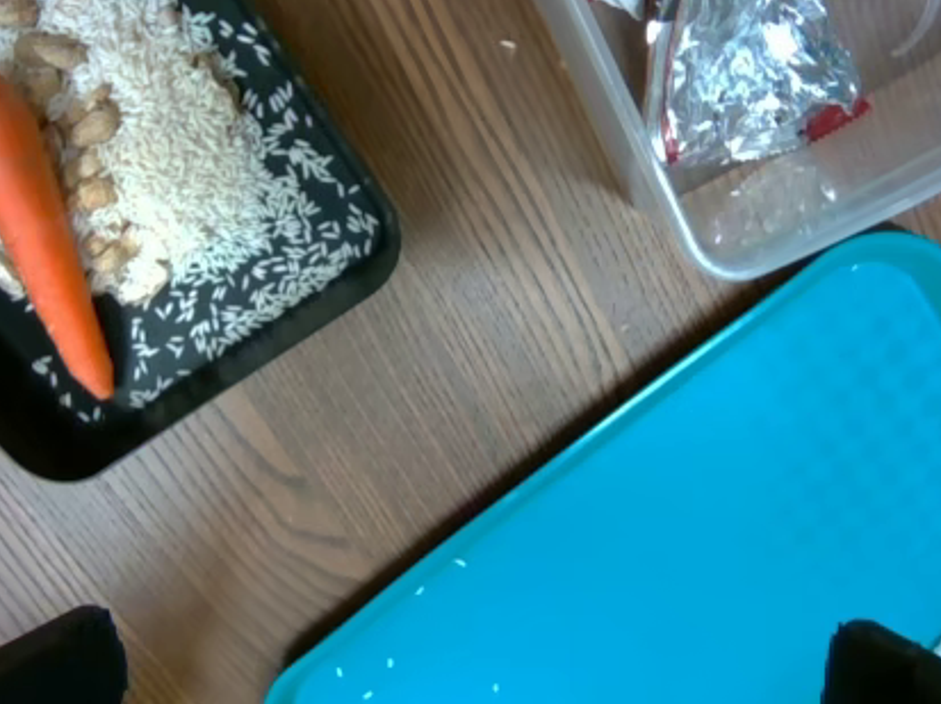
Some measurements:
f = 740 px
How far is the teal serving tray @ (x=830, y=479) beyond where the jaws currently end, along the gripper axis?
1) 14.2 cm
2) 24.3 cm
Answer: 2)
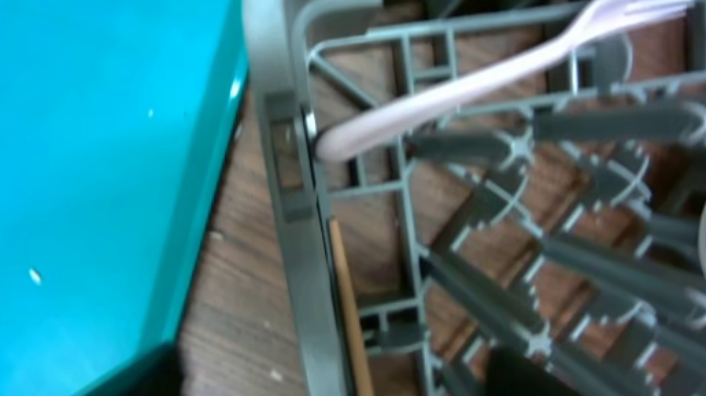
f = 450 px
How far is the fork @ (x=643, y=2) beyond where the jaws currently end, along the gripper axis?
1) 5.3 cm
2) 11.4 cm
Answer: 2)
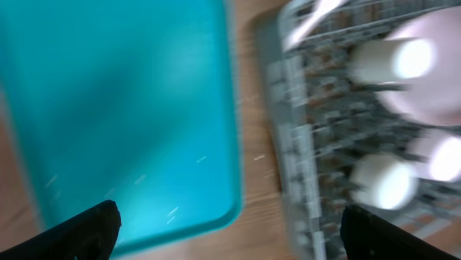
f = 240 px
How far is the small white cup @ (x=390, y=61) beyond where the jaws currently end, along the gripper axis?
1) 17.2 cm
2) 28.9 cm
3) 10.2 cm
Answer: 2)
